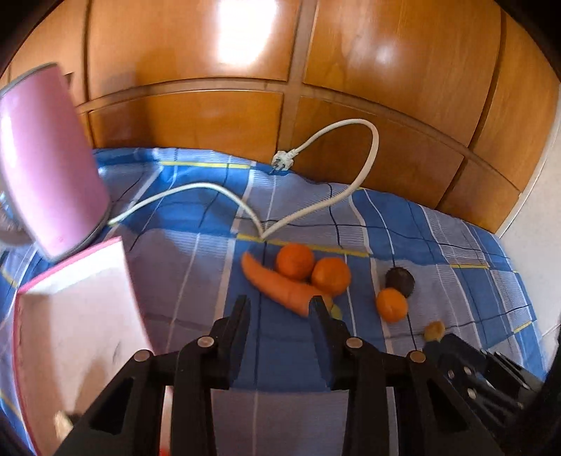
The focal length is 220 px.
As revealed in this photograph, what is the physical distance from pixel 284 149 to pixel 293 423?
360 mm

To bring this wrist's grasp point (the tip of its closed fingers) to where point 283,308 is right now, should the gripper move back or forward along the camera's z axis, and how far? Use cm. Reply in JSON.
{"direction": "forward", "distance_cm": 6.8}

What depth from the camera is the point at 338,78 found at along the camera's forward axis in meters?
0.235

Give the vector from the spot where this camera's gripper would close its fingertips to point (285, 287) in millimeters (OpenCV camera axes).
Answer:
(7, 4, 61)

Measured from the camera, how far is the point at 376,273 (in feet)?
0.798

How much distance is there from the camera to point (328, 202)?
0.190 m

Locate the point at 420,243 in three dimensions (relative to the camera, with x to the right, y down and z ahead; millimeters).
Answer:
(228, -1, 292)

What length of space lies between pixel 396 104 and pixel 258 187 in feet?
0.880

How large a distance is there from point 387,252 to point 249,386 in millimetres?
231

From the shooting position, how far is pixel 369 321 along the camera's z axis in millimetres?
202

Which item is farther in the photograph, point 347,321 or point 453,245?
point 453,245

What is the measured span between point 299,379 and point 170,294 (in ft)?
0.458

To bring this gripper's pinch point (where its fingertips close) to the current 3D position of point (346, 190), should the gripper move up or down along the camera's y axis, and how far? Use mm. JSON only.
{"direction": "up", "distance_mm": 82}

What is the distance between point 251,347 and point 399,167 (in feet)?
1.251

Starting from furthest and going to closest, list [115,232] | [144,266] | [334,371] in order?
[115,232], [144,266], [334,371]

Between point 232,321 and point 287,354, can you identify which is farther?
point 287,354

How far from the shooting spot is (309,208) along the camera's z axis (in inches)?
7.79

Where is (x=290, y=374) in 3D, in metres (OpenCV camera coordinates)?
(0.010, 0.108, 0.157)

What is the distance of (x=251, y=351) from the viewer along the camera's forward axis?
165mm

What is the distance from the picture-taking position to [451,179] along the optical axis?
1.125ft

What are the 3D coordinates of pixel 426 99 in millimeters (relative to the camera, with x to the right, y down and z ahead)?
(249, -244, 234)

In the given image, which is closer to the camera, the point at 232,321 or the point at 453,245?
the point at 232,321

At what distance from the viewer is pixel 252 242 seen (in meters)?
0.236

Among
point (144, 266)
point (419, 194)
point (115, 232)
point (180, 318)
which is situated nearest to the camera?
point (180, 318)

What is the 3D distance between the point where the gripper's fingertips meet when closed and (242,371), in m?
0.078

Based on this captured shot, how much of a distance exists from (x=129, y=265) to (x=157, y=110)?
0.251 m

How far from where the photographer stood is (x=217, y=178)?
32.1 centimetres
